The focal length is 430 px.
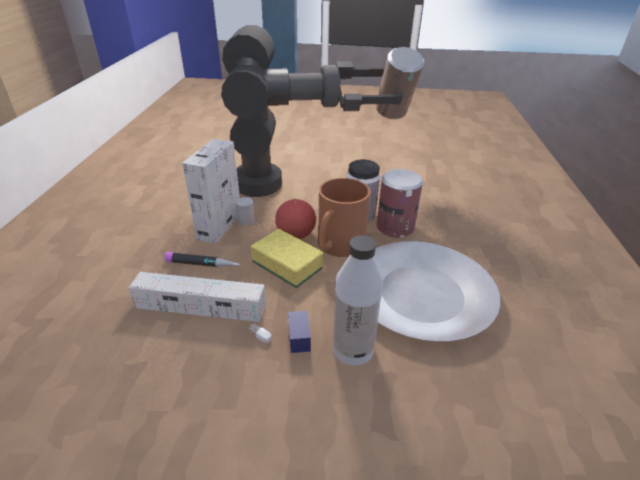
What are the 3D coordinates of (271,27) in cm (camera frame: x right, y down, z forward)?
(-25.7, -112.4, 230.1)

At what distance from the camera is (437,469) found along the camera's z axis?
0.473 metres

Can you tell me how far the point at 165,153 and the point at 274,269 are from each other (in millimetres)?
561

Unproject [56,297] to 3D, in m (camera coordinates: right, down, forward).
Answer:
(-0.410, 0.089, 0.677)

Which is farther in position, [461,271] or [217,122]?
[217,122]

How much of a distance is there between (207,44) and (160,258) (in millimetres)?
1517

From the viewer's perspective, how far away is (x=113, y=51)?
1344mm

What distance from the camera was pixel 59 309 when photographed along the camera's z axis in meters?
0.656

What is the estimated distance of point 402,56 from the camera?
0.780 m

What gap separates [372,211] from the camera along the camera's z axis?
842 mm

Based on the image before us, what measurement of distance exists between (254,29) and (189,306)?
1.665 ft

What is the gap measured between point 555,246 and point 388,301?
1.193ft

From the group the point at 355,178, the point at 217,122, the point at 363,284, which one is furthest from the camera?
the point at 217,122

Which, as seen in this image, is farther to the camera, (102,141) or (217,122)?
(217,122)

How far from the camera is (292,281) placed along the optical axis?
2.290 ft

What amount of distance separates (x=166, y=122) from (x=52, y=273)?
672mm

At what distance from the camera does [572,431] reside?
511mm

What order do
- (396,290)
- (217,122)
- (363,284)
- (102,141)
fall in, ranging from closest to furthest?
(363,284), (396,290), (102,141), (217,122)

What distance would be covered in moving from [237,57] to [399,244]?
0.438 meters

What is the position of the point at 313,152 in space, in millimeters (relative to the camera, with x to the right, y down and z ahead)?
(-17, -224, 1115)

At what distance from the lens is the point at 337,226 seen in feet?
2.402

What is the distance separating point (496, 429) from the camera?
0.511 m
